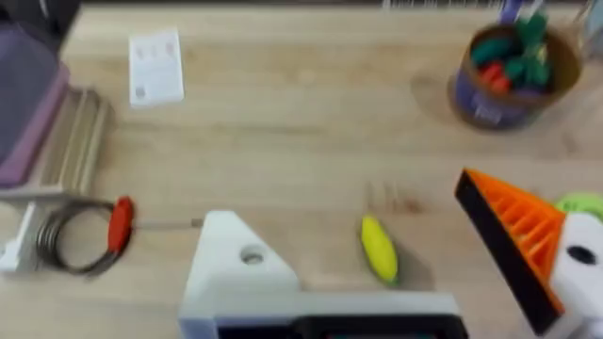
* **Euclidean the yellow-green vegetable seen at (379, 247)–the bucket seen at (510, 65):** 31.8 cm
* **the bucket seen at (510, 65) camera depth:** 48.1 cm
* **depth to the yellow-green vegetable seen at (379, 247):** 42.4 cm
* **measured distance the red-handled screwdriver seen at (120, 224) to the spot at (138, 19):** 44.9 cm
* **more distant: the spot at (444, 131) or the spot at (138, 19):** the spot at (138, 19)
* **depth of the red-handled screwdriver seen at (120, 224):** 47.4 cm
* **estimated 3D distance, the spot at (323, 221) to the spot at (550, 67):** 38.6 cm
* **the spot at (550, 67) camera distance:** 48.2 cm
